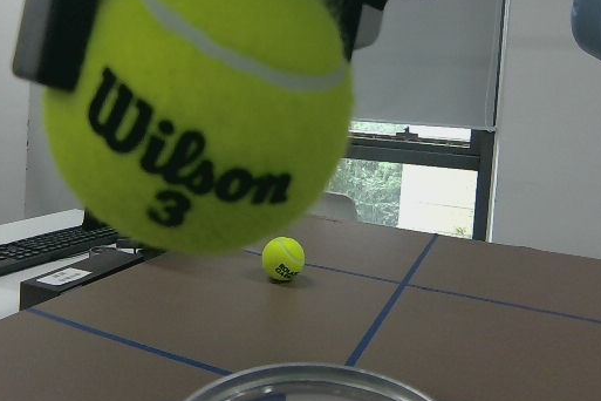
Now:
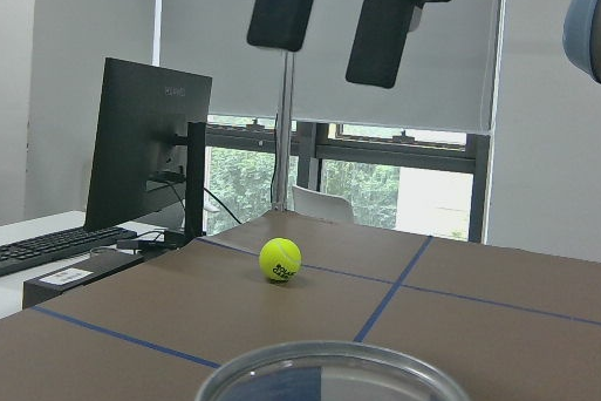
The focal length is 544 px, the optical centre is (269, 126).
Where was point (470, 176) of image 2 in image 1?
[474, 173]
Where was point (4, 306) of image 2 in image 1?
[1, 307]
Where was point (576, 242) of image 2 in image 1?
[583, 239]
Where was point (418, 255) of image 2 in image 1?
[424, 253]
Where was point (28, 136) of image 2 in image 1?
[28, 134]
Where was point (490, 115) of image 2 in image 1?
[494, 111]
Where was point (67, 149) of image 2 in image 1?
hidden
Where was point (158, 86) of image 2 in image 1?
hidden
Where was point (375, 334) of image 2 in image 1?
[382, 337]
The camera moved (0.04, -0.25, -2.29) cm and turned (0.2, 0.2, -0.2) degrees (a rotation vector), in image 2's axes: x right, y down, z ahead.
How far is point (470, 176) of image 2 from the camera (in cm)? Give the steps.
In image 1: (474, 173)
Lens distortion: small
Without the rotation = (474, 173) rotated by (-0.2, -0.2, 0.2) degrees = (472, 176)
Parallax in x = 472 - 470 = 2 px, too small to triangulate
Depth by eye ≈ 264.6 cm
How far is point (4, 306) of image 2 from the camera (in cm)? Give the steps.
In image 1: (1, 307)
Lens distortion: small
Without the rotation = (1, 307) rotated by (-0.2, -0.2, 0.2) degrees = (-2, 308)
Parallax in x = -2 - 4 = -6 px, too small to triangulate
Depth by eye ≈ 94.1 cm
